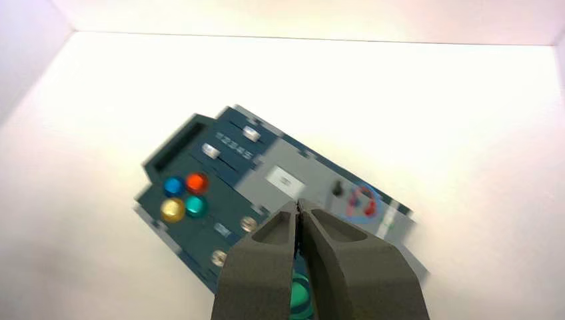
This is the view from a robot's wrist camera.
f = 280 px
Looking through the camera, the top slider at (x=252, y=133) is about 16.2in away.
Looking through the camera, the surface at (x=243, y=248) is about 3.3in away.
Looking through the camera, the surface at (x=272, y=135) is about 16.4in away.
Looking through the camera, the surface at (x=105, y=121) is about 24.0in away.
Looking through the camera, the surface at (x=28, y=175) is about 22.7in away.
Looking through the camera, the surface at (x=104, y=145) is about 22.8in away.
